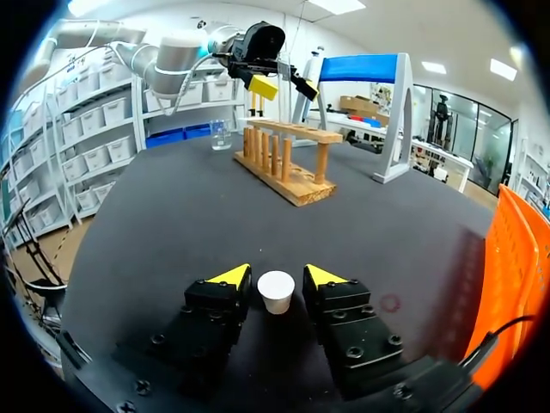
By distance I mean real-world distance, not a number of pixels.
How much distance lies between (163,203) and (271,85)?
220mm

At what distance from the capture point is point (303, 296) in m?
0.113

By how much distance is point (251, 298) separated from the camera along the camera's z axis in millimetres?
113

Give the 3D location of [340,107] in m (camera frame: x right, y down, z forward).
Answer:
(1.238, -1.866, 3.145)

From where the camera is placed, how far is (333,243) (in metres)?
0.164

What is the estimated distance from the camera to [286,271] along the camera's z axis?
0.449 feet

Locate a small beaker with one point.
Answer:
(221, 134)

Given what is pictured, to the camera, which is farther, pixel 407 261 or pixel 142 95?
pixel 142 95

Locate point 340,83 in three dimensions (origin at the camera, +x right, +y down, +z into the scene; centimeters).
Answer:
(121.9, -232.9, 287.7)

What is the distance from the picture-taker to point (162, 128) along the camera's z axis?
182.1 cm

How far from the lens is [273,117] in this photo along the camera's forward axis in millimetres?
2542

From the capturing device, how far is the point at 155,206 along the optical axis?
21.5 centimetres

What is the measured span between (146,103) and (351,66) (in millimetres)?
1953

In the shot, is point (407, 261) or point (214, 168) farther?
point (214, 168)

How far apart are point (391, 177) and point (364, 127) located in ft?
5.870

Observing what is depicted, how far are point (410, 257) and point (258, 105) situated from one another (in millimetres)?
2566

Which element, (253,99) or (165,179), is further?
(253,99)

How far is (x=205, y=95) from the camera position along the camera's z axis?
152.3 centimetres

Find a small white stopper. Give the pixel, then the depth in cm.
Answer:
[275,292], 9.3 cm
